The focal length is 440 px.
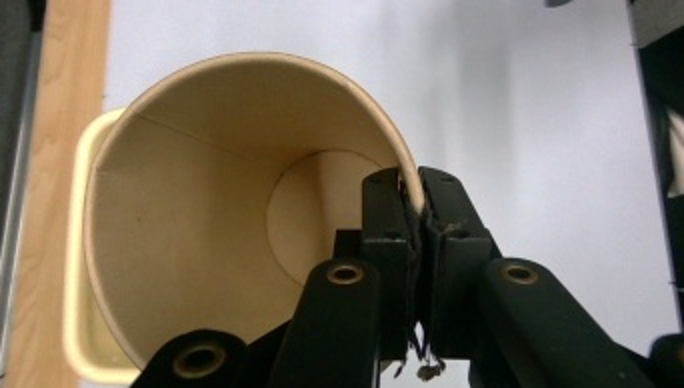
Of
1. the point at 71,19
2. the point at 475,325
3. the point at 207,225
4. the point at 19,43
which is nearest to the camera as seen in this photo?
the point at 475,325

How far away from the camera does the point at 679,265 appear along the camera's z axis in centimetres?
33.0

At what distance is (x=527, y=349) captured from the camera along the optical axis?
5.7 centimetres

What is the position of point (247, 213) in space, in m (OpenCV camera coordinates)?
(-0.040, 0.008, 0.186)

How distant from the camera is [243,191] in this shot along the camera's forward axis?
183 mm

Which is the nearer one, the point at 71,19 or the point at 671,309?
the point at 671,309

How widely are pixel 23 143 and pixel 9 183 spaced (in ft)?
0.385

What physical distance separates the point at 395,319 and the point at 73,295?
0.762 ft

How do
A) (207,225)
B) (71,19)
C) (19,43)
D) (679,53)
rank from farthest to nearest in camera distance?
(19,43), (71,19), (679,53), (207,225)

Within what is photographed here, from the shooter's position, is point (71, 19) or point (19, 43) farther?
point (19, 43)

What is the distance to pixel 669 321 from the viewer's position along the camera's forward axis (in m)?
0.316

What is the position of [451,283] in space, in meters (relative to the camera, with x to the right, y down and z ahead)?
(0.020, 0.016, 0.079)

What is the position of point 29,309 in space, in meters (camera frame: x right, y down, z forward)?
(-0.311, 0.114, 0.447)

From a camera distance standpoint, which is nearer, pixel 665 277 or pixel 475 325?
pixel 475 325

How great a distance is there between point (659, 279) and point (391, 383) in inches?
8.87

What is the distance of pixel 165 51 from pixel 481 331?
0.451 meters

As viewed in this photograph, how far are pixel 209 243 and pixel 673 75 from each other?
442mm

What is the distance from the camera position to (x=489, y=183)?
360 millimetres

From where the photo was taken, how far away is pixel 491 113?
370mm

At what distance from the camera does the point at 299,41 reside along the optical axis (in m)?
0.417

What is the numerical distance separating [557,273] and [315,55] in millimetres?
287

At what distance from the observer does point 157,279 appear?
0.136 meters

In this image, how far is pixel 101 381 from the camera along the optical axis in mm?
234
